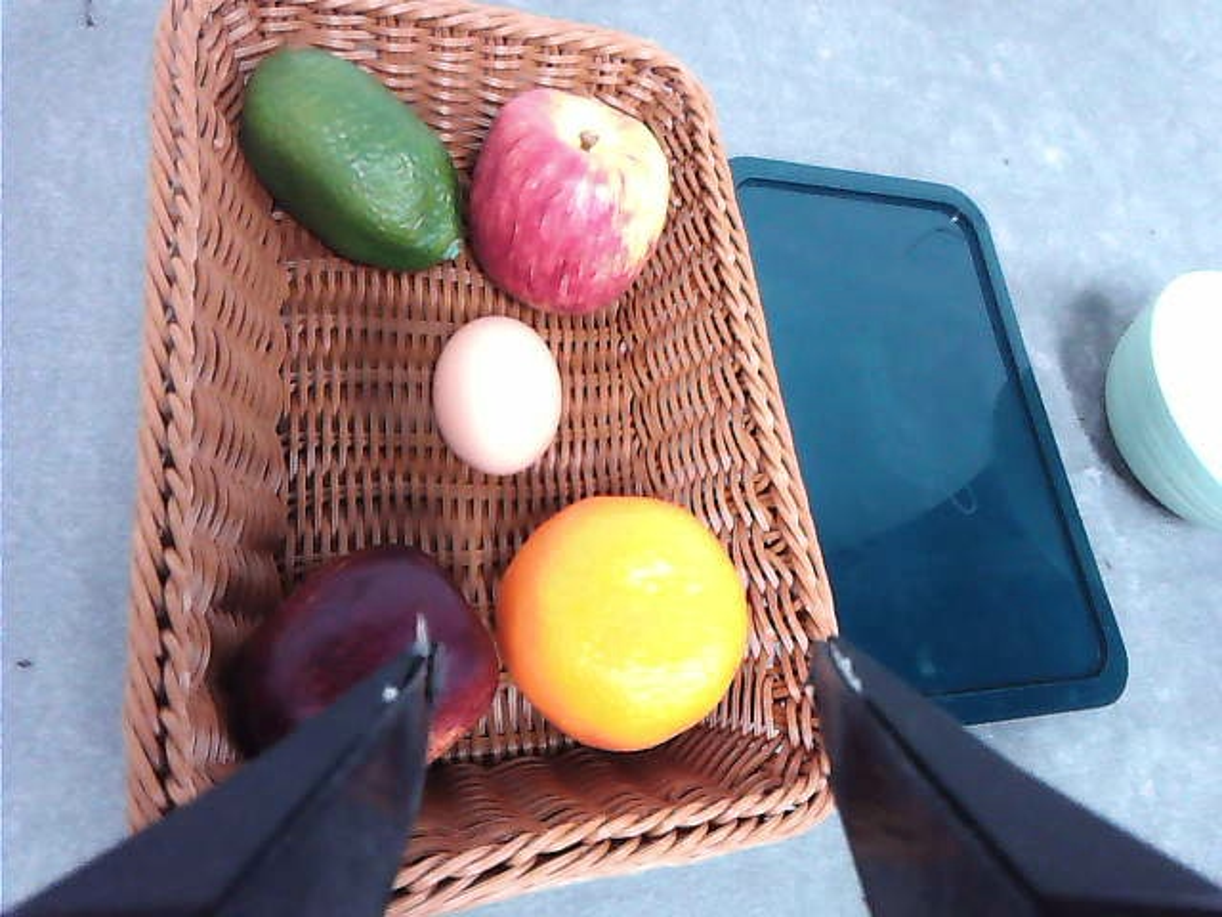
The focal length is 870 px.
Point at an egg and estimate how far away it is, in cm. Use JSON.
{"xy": [499, 392], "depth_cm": 28.2}
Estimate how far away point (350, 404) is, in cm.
30.6
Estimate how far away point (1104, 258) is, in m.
0.510
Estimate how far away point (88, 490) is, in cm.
27.7
